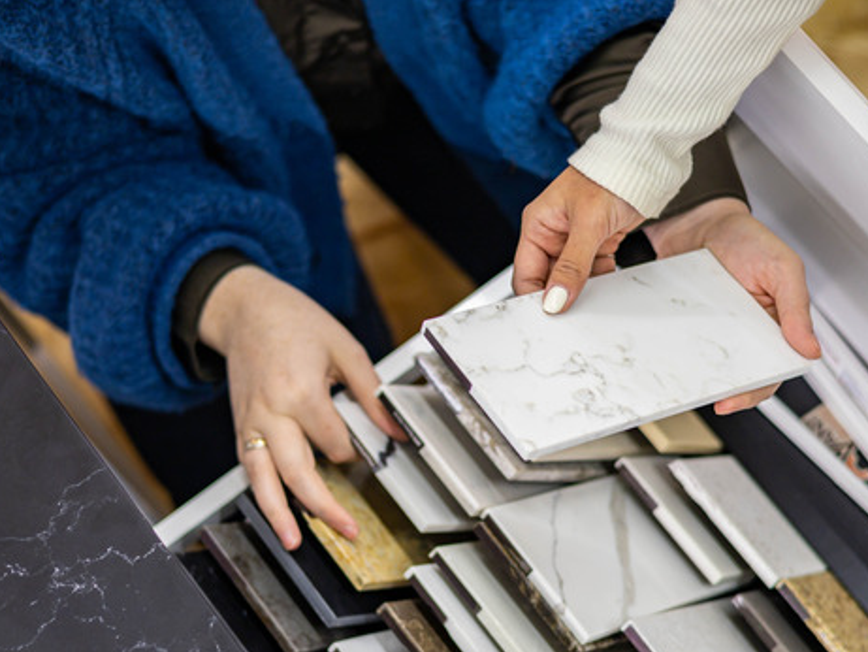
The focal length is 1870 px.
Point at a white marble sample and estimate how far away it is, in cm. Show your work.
Position in the image: (616, 353)
Opposite edges: (462, 375), (778, 326)
Span in the image = √((778 − 462)² + (375 − 326)²) = 320 px
Actual span ≈ 16.1 cm
Distance from the camera = focal length × actual span ÷ span in the image = 1870 × 16.1 ÷ 320 = 94.1 cm
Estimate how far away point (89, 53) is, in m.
1.09
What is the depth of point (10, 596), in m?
0.86
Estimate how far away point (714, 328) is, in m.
0.98
